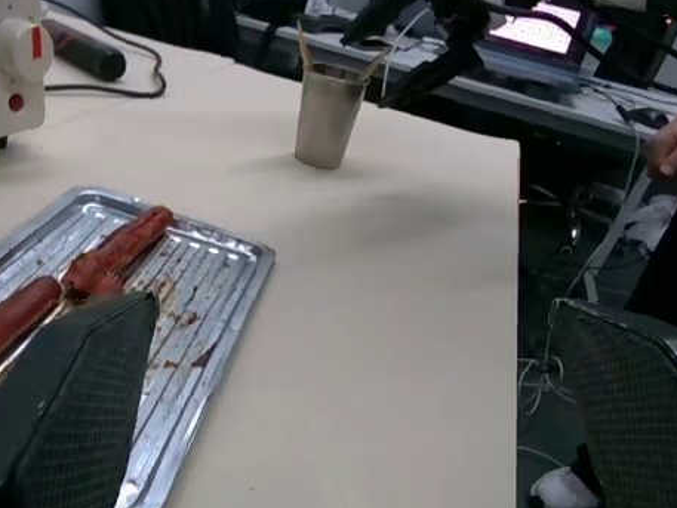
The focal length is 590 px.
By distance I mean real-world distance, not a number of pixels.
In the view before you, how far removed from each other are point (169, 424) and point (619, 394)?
0.188 metres

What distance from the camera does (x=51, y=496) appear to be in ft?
0.196

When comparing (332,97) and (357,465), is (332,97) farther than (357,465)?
Yes

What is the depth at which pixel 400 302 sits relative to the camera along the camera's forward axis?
0.364 metres

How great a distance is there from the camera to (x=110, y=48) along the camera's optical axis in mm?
606

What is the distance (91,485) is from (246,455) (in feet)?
0.555

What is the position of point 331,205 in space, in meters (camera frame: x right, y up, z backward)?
(-0.007, 0.039, -0.470)

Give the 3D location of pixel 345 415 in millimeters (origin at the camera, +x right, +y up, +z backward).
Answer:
(3, -75, -267)

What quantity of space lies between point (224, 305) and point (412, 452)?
123mm

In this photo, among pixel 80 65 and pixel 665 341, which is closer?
pixel 665 341

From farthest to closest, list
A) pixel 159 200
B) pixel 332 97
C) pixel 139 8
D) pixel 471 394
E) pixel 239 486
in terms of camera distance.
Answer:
pixel 139 8 → pixel 332 97 → pixel 159 200 → pixel 471 394 → pixel 239 486

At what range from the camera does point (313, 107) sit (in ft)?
1.683

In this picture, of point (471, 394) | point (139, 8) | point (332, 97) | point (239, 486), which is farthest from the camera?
point (139, 8)

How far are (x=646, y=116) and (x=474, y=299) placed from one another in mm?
1257

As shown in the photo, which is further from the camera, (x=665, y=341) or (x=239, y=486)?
(x=239, y=486)

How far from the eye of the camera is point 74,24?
75.2cm

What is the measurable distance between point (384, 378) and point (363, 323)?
0.149ft

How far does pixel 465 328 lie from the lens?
35.7cm

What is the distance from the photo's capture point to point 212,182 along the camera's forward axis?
1.481ft

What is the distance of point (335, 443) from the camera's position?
9.82 inches

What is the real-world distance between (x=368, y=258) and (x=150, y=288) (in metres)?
0.156

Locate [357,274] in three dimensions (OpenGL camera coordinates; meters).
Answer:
(0.012, -0.014, -0.381)

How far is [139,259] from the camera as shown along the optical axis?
12.75 inches
